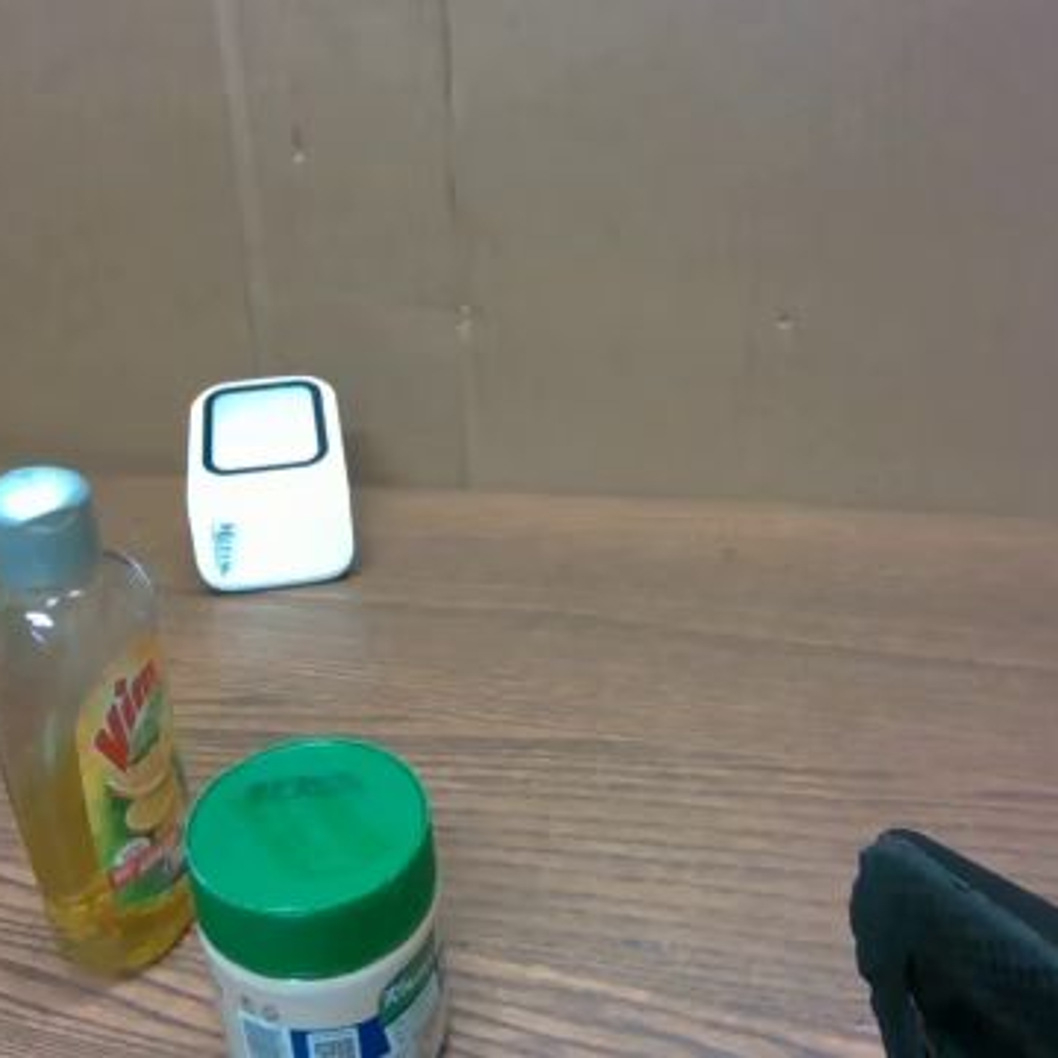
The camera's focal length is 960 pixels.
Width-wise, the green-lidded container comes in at 6.1 centimetres.
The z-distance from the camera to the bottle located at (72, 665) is 27.1 centimetres.
